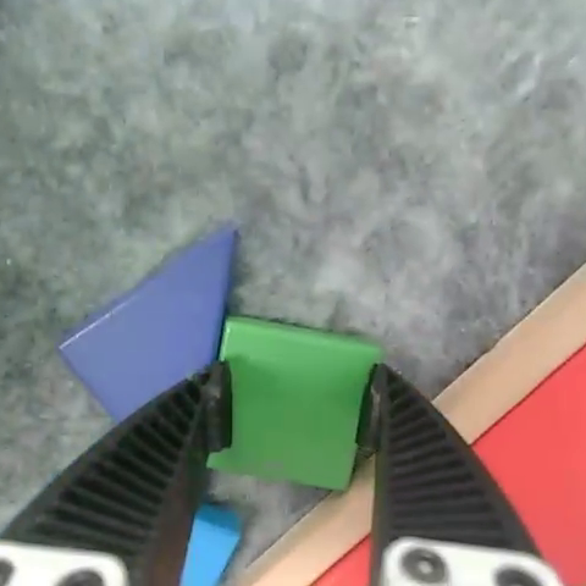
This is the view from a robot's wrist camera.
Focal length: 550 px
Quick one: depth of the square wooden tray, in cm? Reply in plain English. 12.4 cm.
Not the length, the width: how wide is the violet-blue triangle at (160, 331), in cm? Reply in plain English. The violet-blue triangle at (160, 331): about 2.3 cm.
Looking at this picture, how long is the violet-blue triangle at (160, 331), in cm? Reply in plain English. It comes to about 4.0 cm.
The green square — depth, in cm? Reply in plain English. Close to 12.5 cm.
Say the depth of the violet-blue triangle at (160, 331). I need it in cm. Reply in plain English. Estimated at 12.2 cm.
